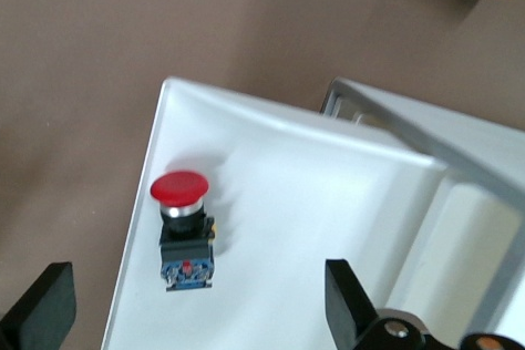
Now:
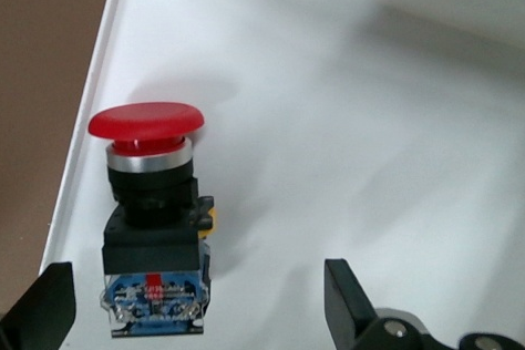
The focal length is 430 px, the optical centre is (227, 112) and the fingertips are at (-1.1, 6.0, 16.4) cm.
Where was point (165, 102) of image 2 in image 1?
[186, 172]
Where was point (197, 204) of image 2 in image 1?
[206, 223]
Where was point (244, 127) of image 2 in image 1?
[229, 179]
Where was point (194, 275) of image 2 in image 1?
[207, 260]
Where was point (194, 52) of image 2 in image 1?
[201, 142]
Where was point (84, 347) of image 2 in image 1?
[151, 295]
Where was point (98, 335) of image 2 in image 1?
[159, 290]
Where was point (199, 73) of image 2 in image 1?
[204, 153]
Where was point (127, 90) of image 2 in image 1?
[165, 162]
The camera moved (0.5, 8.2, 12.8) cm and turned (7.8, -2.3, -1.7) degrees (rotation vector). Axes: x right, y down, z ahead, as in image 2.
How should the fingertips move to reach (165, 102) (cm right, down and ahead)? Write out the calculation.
In image 1: (186, 172)
Lens distortion: small
Corrected for the turn = (186, 172) rotated by (-7.8, 2.3, 1.7) degrees = (200, 232)
Disparity in y = 232 - 102 = 130 px
Pixels from centre = 232 - 112 = 120 px
Depth = (focal length * move down - pixels from centre * move ahead) / disparity = (430 * 8.2 - 120 * 12.8) / 130 = (3526 - 1536) / 130 = 1990 / 130 = 15.3 cm
Right of the camera = (x - centre x) * depth / focal length = (165 - 227) * 15.3 / 430 = -2.2 cm
Down from the camera = (y - centre y) * depth / focal length = (102 - 112) * 15.3 / 430 = -0.4 cm
Offset = (right, down, depth) - fingertips = (-2.2, -0.4, 15.3) - (-1.1, 6.0, 16.4) = (-1.1, -6.4, -1.1) cm
Would the fingertips close on that exact spot? no
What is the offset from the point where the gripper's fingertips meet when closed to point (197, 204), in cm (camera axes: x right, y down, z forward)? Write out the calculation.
In image 1: (206, 223)
Lens distortion: small
Corrected for the turn = (206, 223) rotated by (-7.8, 2.3, 1.7) degrees = (218, 287)
Disparity in y = 287 - 204 = 83 px
Pixels from centre = 287 - 112 = 175 px
Depth = (focal length * move down - pixels from centre * move ahead) / disparity = (430 * 8.2 - 175 * 12.8) / 83 = (3526 - 2240) / 83 = 1286 / 83 = 15.5 cm
Right of the camera = (x - centre x) * depth / focal length = (197 - 227) * 15.5 / 430 = -1.1 cm
Down from the camera = (y - centre y) * depth / focal length = (204 - 112) * 15.5 / 430 = 3.3 cm
Offset = (right, down, depth) - fingertips = (-1.1, 3.3, 15.5) - (-1.1, 6.0, 16.4) = (0.0, -2.7, -0.9) cm
Would the fingertips close on that exact spot? no
